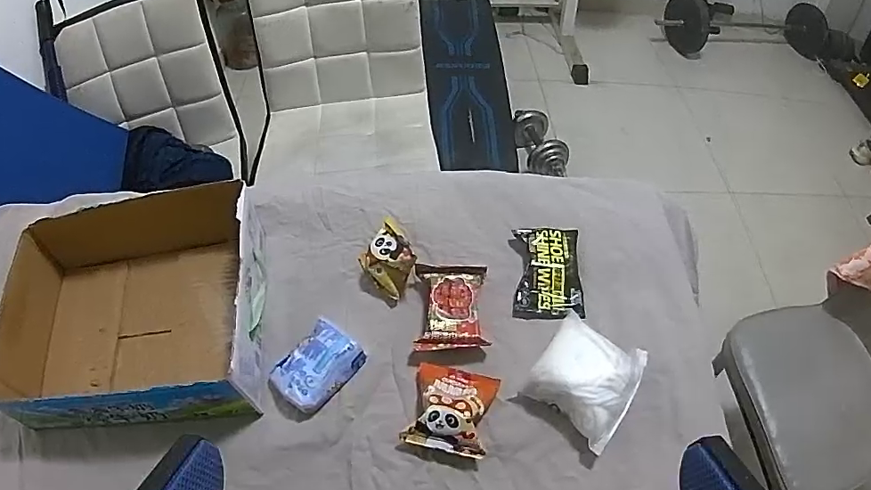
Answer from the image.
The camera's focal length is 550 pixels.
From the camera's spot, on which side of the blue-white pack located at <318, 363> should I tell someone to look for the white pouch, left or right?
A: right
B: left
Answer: A
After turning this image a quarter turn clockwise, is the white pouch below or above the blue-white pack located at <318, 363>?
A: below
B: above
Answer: A
